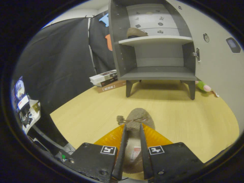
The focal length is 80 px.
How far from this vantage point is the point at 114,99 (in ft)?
1.450

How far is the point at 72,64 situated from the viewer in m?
0.786

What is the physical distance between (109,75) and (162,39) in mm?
431

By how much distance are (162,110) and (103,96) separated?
36.4 cm

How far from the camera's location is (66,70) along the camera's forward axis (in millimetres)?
752

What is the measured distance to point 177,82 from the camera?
1.601ft

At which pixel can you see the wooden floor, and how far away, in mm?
(183, 117), 211 mm

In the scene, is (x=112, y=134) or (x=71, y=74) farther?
(x=71, y=74)

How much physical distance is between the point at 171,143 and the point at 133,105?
0.295 metres

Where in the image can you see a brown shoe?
[135,118]

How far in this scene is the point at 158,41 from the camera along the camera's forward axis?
324 millimetres

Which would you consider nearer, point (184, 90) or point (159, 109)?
point (159, 109)

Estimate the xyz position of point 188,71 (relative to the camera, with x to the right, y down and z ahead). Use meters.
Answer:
(0.336, -0.124, 0.305)

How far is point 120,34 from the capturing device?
0.331 meters

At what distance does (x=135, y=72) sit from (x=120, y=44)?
0.641 feet

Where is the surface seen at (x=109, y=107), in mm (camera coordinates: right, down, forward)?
(-58, 89, 375)

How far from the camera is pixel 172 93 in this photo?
0.373 m

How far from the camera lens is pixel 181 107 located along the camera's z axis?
0.841 ft

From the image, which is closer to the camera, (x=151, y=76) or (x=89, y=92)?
(x=151, y=76)
